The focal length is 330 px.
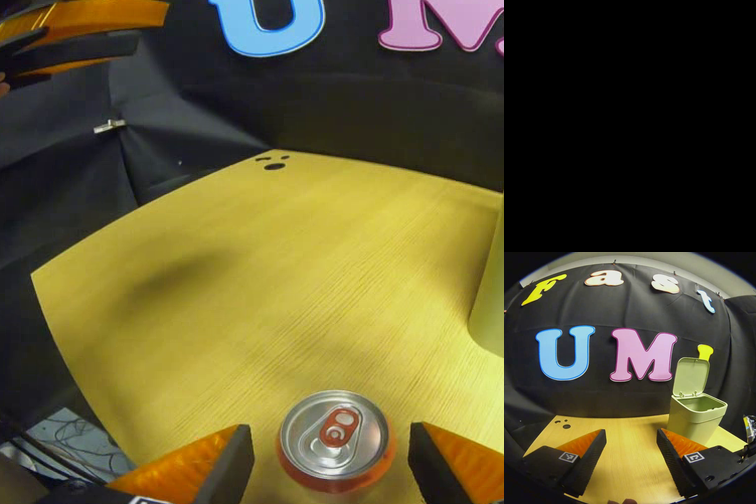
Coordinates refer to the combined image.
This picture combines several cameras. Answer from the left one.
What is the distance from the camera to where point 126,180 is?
0.77 metres

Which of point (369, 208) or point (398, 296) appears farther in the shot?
point (369, 208)

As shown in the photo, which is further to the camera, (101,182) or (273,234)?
(101,182)

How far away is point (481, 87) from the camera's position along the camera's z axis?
30.2cm

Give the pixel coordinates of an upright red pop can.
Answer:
(337, 439)

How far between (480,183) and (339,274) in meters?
0.34

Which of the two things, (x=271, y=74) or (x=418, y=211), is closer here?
(x=418, y=211)

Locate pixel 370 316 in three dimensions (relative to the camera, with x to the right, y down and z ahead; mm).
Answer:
(94, 58, 239)

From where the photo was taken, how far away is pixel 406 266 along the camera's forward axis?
0.927 ft

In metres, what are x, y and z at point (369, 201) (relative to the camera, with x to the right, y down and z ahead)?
(0.155, -0.081, 0.410)

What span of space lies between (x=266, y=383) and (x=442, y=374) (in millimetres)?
126

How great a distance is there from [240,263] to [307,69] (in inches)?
16.62

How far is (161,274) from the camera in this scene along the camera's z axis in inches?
14.04

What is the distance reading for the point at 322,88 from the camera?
49.9 centimetres

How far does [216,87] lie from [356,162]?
368 millimetres

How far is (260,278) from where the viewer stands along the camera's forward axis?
1.020 ft

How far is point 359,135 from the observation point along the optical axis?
1.713ft

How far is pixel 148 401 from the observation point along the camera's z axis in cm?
21.4
